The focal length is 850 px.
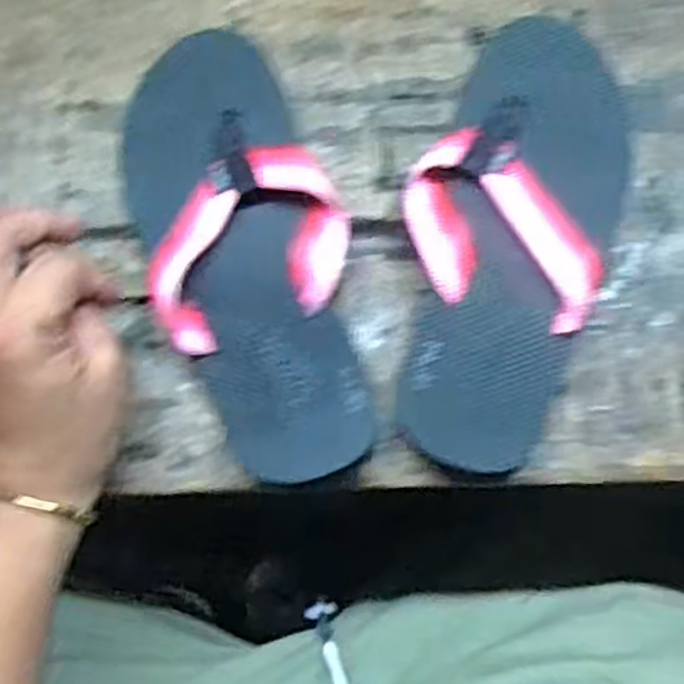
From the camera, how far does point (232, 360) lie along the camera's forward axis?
42.2 cm

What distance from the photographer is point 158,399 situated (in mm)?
426

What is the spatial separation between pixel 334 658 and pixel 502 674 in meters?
0.093

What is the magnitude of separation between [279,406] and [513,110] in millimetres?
197

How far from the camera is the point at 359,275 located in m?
0.439

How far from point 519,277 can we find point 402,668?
0.211 m

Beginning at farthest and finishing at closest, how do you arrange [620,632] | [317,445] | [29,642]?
[620,632]
[317,445]
[29,642]

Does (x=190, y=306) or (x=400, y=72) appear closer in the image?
(x=190, y=306)

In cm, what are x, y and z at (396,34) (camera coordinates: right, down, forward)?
(3.2, -17.9, 48.8)

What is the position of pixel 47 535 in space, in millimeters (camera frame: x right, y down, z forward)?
(-125, 82, 359)

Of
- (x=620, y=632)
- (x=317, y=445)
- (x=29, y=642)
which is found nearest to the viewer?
(x=29, y=642)

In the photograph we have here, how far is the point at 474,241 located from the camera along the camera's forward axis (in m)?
0.428

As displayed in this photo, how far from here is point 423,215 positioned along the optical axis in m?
0.427

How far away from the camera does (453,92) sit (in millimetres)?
481

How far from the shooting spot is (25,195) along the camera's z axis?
44.8 centimetres

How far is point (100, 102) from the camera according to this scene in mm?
474

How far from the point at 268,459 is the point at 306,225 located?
0.117 metres

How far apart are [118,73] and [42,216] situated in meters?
0.128

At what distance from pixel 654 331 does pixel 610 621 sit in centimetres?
16.6

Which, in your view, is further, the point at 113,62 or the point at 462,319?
the point at 113,62

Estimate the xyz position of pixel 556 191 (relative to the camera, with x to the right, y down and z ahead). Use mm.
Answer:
(113, -80, 448)

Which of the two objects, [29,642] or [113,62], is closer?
[29,642]

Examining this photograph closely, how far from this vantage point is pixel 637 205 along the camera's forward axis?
0.460m
